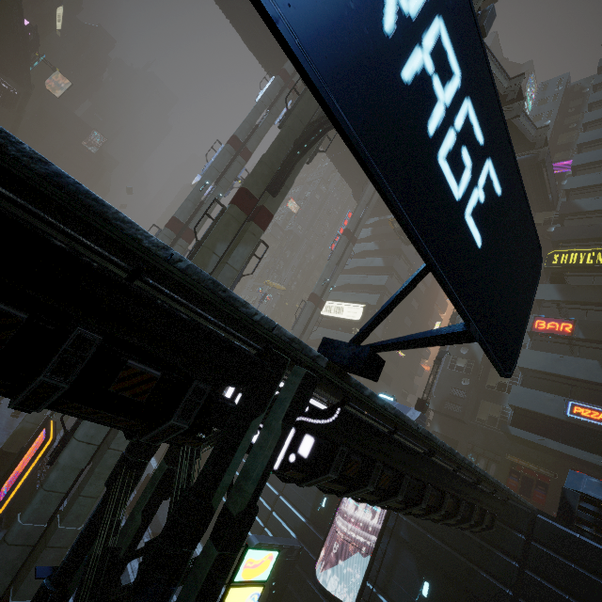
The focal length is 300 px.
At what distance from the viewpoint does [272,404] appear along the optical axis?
5.71 meters

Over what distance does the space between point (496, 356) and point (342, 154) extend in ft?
134

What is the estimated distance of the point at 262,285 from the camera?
6631 cm

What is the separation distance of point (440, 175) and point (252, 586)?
671 cm

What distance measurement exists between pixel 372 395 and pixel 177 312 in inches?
116

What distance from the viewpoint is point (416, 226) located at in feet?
7.29

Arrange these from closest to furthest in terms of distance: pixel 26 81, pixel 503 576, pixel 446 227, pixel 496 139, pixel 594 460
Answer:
pixel 446 227, pixel 496 139, pixel 503 576, pixel 594 460, pixel 26 81

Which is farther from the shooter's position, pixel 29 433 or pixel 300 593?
pixel 29 433

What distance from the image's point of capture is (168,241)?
22797mm

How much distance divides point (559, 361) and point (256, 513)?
82.6 ft

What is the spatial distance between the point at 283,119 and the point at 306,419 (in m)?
16.0

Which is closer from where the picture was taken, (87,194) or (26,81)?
(87,194)

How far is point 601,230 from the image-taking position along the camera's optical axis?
24094 mm

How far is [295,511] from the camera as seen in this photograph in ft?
58.2

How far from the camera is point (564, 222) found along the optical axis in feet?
87.5

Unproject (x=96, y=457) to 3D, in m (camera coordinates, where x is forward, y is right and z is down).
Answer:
(12.11, -8.23, 6.30)

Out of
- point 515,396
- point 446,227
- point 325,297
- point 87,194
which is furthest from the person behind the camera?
point 325,297

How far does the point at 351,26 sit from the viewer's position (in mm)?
1656

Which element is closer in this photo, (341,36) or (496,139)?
(341,36)

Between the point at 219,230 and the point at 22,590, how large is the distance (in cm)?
1506

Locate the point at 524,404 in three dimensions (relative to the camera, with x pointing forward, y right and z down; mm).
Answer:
(21312, 15818, 7359)

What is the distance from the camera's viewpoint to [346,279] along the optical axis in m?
44.4

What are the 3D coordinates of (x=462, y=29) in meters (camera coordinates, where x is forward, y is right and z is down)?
(2.43, 1.30, -2.19)
